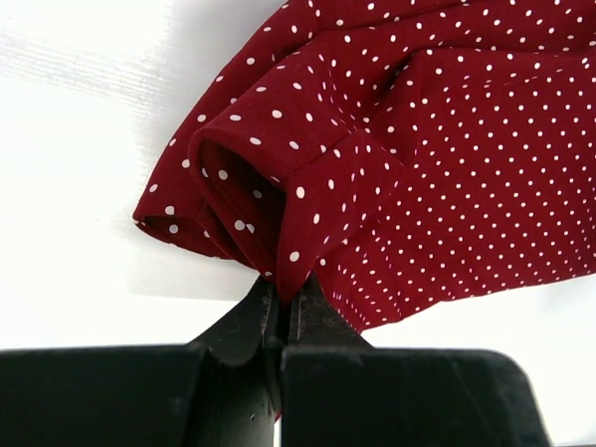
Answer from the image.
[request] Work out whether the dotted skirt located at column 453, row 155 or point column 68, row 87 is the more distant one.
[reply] dotted skirt located at column 453, row 155
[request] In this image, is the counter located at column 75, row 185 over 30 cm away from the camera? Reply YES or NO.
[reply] NO
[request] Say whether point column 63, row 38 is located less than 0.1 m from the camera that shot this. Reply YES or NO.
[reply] NO
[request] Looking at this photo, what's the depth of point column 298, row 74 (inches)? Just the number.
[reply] 6.2
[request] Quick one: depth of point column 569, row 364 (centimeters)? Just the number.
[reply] 42.5
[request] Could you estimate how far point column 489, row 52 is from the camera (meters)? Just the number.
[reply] 0.215
